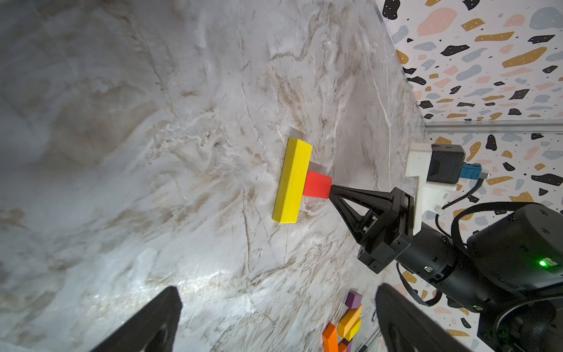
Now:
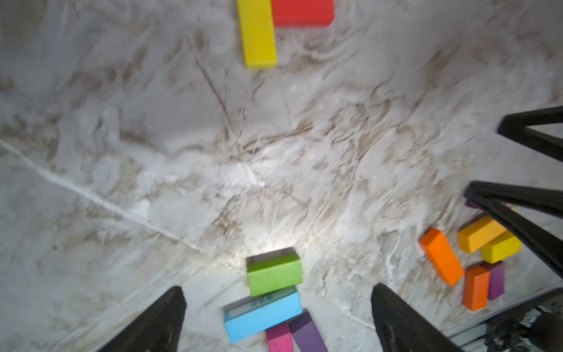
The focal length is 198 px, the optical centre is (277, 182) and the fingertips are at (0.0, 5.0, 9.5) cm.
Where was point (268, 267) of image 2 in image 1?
out of view
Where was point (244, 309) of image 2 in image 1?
out of view
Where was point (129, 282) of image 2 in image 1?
out of view
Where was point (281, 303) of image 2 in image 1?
out of view
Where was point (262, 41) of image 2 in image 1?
[292, 210]
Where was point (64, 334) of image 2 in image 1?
out of view
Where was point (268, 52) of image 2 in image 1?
[293, 217]
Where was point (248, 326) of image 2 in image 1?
out of view
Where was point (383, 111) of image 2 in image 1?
[328, 249]
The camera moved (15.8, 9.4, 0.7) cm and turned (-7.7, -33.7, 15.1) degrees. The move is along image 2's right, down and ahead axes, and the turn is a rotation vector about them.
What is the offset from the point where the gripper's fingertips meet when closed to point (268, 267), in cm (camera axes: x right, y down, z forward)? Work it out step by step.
Same point in image 1: out of view, so can't triangulate
Depth by eye ≈ 21.3 cm
Right of the camera ≈ -0.9 cm
Down from the camera ≈ 8.5 cm
Offset = (right, down, depth) − fingertips = (-0.9, 8.5, 21.3) − (0.0, 5.0, 9.5) = (-0.9, 3.5, 11.8) cm
If I closed now, would that point be between the fingertips? no
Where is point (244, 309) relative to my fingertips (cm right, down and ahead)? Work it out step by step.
Same point in image 1: out of view, so can't triangulate
Depth by eye ≈ 22.1 cm
Right of the camera ≈ -3.7 cm
Down from the camera ≈ 13.3 cm
Offset = (right, down, depth) − fingertips = (-3.7, 13.3, 22.1) − (0.0, 5.0, 9.5) = (-3.7, 8.3, 12.6) cm
If I closed now, would that point be between the fingertips? no
